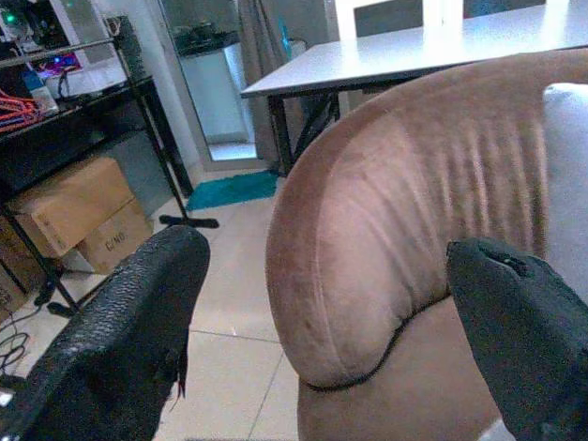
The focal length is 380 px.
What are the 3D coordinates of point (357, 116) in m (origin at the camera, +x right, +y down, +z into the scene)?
(0.111, -0.179, 0.657)

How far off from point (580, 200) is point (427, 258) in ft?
1.127

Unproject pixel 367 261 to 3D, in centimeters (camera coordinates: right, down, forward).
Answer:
(10.8, 6.0, 55.6)

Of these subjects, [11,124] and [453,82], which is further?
[11,124]

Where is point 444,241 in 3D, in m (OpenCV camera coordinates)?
(0.259, 0.037, 0.648)

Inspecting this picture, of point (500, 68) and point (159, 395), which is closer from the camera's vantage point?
point (159, 395)

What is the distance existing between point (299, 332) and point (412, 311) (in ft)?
0.808

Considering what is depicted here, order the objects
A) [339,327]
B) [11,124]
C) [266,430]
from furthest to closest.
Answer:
[11,124] > [266,430] > [339,327]

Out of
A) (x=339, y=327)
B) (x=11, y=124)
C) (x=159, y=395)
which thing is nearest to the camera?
(x=159, y=395)

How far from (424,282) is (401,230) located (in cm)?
11.5

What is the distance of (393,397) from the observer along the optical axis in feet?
1.779

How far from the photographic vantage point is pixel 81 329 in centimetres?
6.0

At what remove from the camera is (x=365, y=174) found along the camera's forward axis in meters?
0.588

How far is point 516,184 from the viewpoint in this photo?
0.620 metres

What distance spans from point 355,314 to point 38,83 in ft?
4.916

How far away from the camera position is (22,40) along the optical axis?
147.2cm

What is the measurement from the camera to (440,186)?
2.068 ft

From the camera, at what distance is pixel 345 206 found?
55.4 cm

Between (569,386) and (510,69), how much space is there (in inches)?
28.59

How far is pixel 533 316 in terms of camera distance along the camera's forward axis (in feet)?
0.220

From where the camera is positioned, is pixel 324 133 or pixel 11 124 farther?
pixel 11 124

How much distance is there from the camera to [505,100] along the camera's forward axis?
62.3 centimetres

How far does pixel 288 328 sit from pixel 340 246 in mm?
134
